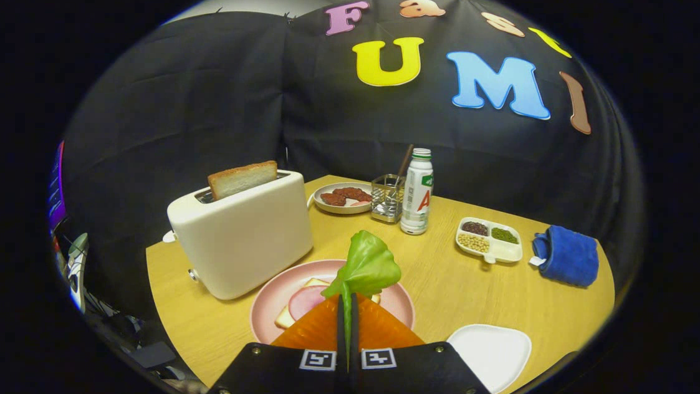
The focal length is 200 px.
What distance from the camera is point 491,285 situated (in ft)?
0.842

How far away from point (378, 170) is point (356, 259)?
2.346 feet

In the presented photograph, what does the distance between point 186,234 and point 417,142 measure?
0.742 metres

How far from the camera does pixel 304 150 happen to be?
102.6 cm

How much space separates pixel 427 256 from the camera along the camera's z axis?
0.363 meters

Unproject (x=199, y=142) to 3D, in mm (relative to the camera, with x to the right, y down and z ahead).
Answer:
(-667, -301, 698)

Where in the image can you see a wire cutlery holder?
(388,198)

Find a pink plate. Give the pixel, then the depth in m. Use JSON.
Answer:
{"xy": [269, 298], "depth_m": 0.252}

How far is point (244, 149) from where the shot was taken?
90.5 centimetres

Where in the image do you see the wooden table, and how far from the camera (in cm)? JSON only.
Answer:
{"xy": [444, 282], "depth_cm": 28.7}

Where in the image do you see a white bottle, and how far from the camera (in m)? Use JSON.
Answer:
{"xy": [417, 192], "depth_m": 0.403}

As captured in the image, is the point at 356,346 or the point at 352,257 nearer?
the point at 356,346

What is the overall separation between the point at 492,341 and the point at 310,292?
0.876ft

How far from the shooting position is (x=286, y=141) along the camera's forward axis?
108.7 cm

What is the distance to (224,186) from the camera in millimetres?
234

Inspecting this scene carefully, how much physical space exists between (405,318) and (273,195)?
268 mm

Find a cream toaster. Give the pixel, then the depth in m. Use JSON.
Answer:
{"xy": [243, 235], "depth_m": 0.251}

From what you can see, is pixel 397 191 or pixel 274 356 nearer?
pixel 274 356

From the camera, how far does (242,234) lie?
0.819 feet

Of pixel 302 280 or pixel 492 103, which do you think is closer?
pixel 302 280

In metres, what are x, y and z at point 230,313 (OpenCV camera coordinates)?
(-0.191, 0.206, 0.230)

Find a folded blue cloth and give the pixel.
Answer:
(567, 255)

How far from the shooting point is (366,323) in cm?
8.9
